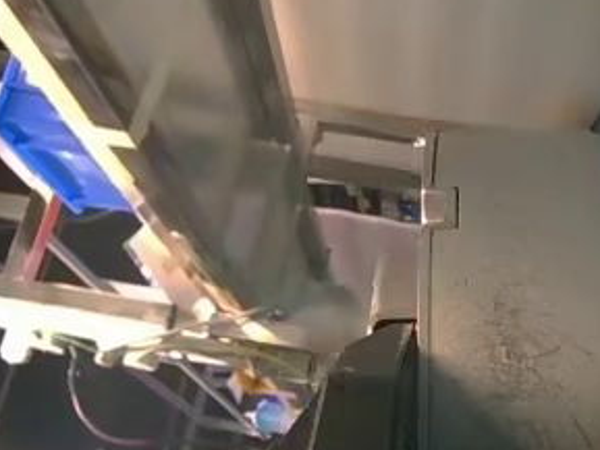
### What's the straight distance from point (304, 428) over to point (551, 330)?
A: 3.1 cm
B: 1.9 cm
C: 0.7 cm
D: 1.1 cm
A

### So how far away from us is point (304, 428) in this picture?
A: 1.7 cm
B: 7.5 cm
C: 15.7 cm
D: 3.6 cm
B

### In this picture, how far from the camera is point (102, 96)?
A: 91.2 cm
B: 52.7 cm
B

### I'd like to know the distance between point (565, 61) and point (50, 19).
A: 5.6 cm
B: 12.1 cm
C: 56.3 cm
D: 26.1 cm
C

